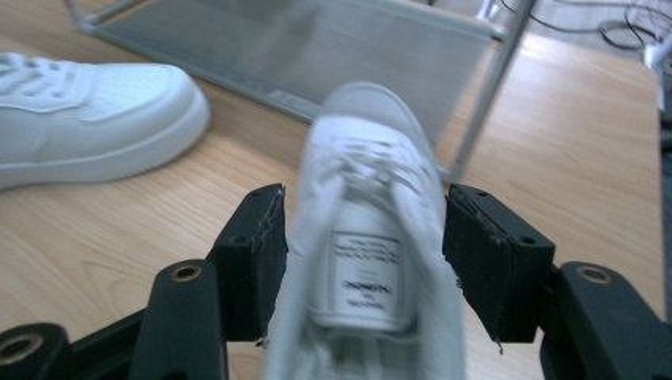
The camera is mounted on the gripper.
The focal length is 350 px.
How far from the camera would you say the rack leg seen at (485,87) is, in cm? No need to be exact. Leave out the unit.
22
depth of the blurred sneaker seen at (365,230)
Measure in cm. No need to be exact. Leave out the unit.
18
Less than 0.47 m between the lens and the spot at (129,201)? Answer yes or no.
yes
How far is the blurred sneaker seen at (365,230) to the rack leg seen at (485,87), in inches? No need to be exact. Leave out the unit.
5
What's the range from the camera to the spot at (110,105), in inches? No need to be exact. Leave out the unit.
10
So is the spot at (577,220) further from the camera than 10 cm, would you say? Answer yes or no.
yes
